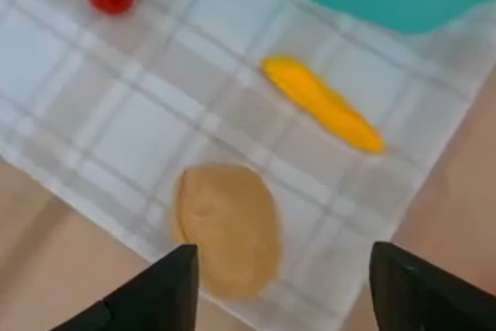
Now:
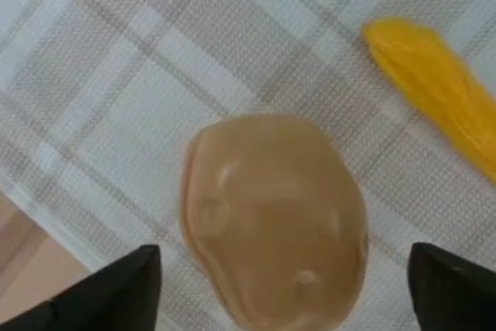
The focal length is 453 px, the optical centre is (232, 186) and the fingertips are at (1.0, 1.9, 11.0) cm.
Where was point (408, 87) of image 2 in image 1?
[294, 94]
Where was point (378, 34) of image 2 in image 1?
[272, 67]
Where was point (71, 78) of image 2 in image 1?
[86, 107]
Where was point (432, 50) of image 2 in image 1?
[304, 74]
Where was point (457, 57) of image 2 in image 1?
[318, 75]
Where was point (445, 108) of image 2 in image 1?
[317, 105]
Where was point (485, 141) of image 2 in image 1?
[340, 119]
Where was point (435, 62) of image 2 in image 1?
[306, 80]
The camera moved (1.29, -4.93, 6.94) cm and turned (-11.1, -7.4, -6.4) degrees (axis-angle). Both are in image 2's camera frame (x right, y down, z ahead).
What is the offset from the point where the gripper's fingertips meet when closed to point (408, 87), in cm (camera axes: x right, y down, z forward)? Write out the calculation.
Match in image 1: (294, 94)
Lens distortion: small
With the camera's turn undone = (294, 94) rotated by (11.1, 7.4, 6.4) degrees = (377, 5)
Shift in y = 5 - 87 = -82 px
Pixels from centre = 5 - 186 = -181 px
Depth = (focal length * move down - pixels from centre * move ahead) / shift = (453 * (-4.93) - (-181) * 6.94) / (-82) = (-2233.29 - (-1256.14)) / (-82) = -977.15 / (-82) = 11.9 cm
Right of the camera = (x - centre x) * depth / focal length = (408 - 232) * 11.9 / 453 = 4.6 cm
Down from the camera = (y - centre y) * depth / focal length = (87 - 186) * 11.9 / 453 = -2.6 cm
From the fingertips = (right, down, depth) - fingertips = (4.6, -2.6, 11.9) - (1.0, 1.9, 11.0) = (3.6, -4.5, 0.9) cm
Is that point where the fingertips would close? no
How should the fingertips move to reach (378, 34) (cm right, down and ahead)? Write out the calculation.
Match in image 1: (272, 67)
Lens distortion: small
With the camera's turn undone = (272, 67) rotated by (11.1, 7.4, 6.4) degrees = (357, -28)
Shift in y = -28 - 34 = -62 px
Pixels from centre = -28 - 186 = -214 px
Depth = (focal length * move down - pixels from centre * move ahead) / shift = (453 * (-4.93) - (-214) * 6.94) / (-62) = (-2233.29 - (-1485.16)) / (-62) = -748.13 / (-62) = 12.1 cm
Right of the camera = (x - centre x) * depth / focal length = (378 - 232) * 12.1 / 453 = 3.9 cm
Down from the camera = (y - centre y) * depth / focal length = (34 - 186) * 12.1 / 453 = -4.1 cm
From the fingertips = (right, down, depth) - fingertips = (3.9, -4.1, 12.1) - (1.0, 1.9, 11.0) = (2.9, -6.0, 1.1) cm
Is that point where the fingertips would close? no
